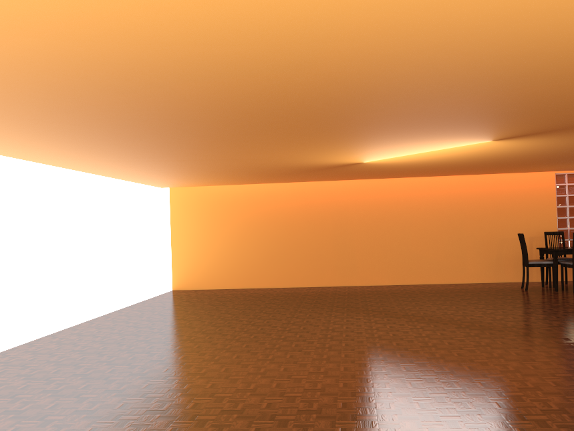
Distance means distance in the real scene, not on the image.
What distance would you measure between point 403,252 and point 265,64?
292 inches

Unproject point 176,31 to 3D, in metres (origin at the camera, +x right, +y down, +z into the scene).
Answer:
(-0.40, -0.67, 2.17)

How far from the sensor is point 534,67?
2.86 meters

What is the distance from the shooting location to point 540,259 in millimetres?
8647

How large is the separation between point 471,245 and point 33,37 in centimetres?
843

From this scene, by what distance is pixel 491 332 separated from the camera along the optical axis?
524 centimetres

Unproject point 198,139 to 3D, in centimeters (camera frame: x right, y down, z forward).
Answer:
(-71, -60, 472)

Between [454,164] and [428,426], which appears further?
[454,164]

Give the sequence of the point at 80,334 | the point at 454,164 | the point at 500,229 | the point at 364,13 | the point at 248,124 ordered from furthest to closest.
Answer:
the point at 500,229
the point at 454,164
the point at 80,334
the point at 248,124
the point at 364,13

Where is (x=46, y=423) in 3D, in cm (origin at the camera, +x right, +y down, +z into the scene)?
(-127, 110, 311)

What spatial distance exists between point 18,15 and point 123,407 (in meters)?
2.24

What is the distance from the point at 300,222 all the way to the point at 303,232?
0.17 metres

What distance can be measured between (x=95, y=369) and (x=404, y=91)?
9.67 ft

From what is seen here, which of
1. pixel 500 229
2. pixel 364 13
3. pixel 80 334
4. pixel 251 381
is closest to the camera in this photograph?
pixel 364 13

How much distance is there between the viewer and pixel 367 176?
346 inches

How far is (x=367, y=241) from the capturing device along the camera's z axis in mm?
9746

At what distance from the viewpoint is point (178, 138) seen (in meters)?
4.65

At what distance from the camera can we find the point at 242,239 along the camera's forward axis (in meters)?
9.96

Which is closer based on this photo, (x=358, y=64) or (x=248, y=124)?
(x=358, y=64)

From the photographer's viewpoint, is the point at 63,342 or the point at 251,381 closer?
the point at 251,381

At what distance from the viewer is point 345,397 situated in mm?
3401

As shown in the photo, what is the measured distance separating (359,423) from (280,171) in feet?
16.2

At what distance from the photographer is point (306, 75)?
2.86 metres
